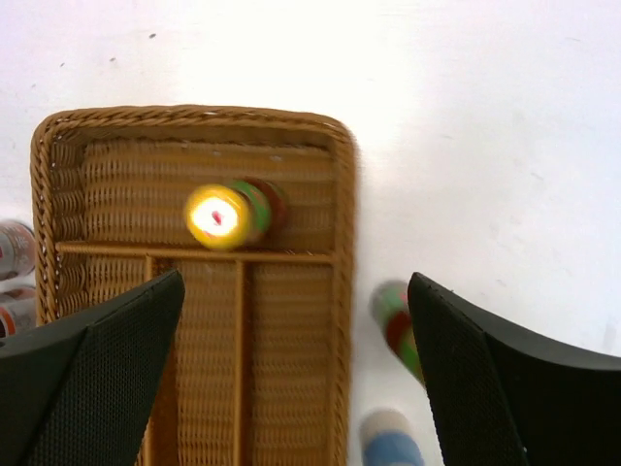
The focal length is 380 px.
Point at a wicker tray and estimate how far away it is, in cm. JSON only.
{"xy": [255, 388], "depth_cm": 41.2}
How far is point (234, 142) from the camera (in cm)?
38.3
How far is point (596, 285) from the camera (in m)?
0.403
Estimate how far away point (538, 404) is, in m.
0.067
